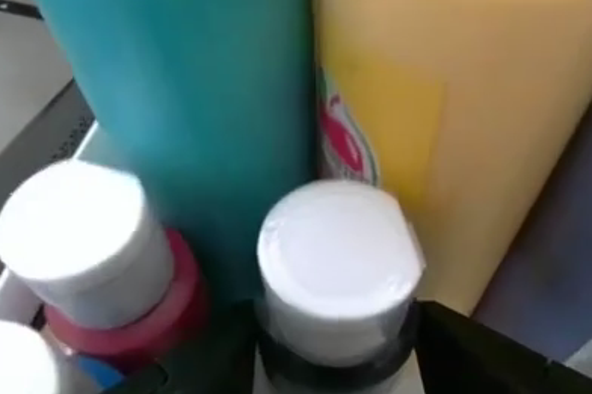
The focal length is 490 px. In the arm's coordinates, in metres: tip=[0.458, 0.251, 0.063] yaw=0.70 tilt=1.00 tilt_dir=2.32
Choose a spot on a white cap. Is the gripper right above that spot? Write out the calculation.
White cap: at (339, 269)
Where the gripper would land: (339, 326)
Gap right in the picture ≈ 0.000 m
Gap up in the picture ≈ -0.008 m, ignoring height (the point only appears above the landing spot because of the viewpoint)
Picture right, in the arm's axes = (cos(yaw), sin(yaw)) = (cos(0.70), sin(0.70)) = (0.765, 0.644)
Picture up, in the arm's axes = (-sin(yaw), cos(yaw)) = (-0.644, 0.765)
Move = gap right × picture right + gap up × picture up = 0.000 × (0.765, 0.644) + (-0.008) × (-0.644, 0.765) = (0.005, -0.006) m
Goal = tip + move = (0.458, 0.251) + (0.005, -0.006) = (0.463, 0.245) m
Distance to move = √(0.005² + (-0.006)²) = 0.008 m
Lined up (within 0.02 m)? 0.008 < 0.02, so yes
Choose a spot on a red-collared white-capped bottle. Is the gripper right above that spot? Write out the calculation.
Red-collared white-capped bottle: at (86, 245)
Where the gripper would land: (339, 326)
Gap right in the picture ≈ -0.040 m
Gap up in the picture ≈ -0.004 m
Picture right, in the arm's axes = (cos(yaw), sin(yaw)) = (cos(0.70), sin(0.70)) = (0.765, 0.644)
Picture up, in the arm's axes = (-sin(yaw), cos(yaw)) = (-0.644, 0.765)
Move = gap right × picture right + gap up × picture up = -0.040 × (0.765, 0.644) + (-0.004) × (-0.644, 0.765) = (-0.028, -0.029) m
Goal = tip + move = (0.458, 0.251) + (-0.028, -0.029) = (0.430, 0.222) m
Distance to move = √((-0.028)² + (-0.029)²) = 0.040 m
Lined up (within 0.02 m)? 0.040 ≥ 0.02, so no
